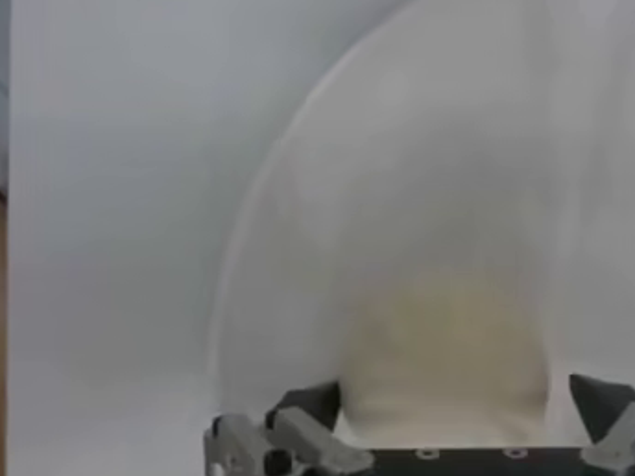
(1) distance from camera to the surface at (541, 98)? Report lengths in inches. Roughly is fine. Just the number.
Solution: 9
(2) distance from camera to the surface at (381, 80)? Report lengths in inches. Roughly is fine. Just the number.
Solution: 9
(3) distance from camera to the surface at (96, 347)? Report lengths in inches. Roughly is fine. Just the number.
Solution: 9
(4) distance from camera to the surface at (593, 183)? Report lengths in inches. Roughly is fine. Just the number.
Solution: 9
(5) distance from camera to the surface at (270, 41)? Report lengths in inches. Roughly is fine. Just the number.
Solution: 9
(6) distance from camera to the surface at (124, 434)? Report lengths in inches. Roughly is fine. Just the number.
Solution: 9
